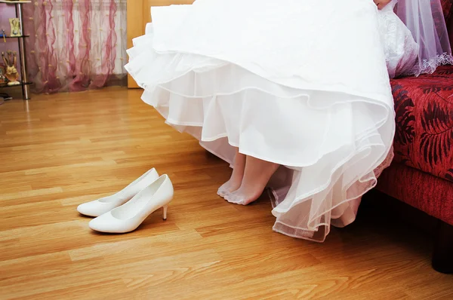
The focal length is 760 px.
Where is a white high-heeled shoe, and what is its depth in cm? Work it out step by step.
Pixel: (136, 208)
Opposite edges: (97, 231), (172, 187)
Span in pixels = √((172 − 97)² + (231 − 187)²) = 87 px
Actual span ≈ 22.0 cm
Depth = focal length × actual span / span in pixels = 760 × 22.0 / 87 = 192.2 cm
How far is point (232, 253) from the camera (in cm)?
182.7
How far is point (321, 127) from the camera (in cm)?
173.2
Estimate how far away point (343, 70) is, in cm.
172.9
